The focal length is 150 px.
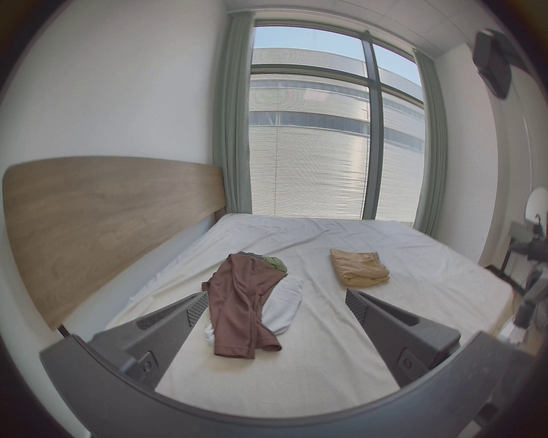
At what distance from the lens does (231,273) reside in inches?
20.00

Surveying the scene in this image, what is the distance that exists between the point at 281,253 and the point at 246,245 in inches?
8.09

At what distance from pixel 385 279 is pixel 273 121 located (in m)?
1.58

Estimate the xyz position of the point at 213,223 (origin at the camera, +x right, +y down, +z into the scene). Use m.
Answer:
(-0.532, 0.034, 1.258)

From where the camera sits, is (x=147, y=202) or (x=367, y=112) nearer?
(x=147, y=202)

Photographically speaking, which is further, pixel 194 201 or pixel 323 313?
pixel 194 201

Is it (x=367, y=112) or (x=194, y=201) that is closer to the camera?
(x=194, y=201)

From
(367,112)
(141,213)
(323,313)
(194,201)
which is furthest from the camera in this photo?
(367,112)

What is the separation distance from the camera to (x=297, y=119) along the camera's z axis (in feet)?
4.35

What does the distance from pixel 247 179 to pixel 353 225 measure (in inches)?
42.81

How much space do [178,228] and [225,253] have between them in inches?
11.75

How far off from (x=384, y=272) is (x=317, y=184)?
1145 millimetres

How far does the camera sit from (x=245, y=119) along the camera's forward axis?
1206 millimetres

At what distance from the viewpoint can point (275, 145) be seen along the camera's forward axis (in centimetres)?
140.2

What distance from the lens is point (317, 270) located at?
62.9 centimetres

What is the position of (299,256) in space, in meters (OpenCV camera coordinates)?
(0.137, 0.191, 0.741)

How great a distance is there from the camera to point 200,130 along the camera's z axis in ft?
3.31

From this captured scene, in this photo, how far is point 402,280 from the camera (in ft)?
1.65

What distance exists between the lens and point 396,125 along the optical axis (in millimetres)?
1203

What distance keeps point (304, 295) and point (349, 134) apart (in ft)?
5.35

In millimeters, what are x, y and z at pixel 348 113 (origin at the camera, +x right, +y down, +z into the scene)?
(821, -1149, 1286)

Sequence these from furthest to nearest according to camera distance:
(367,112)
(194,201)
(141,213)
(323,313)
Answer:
(367,112), (194,201), (141,213), (323,313)

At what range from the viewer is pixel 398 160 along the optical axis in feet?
4.29
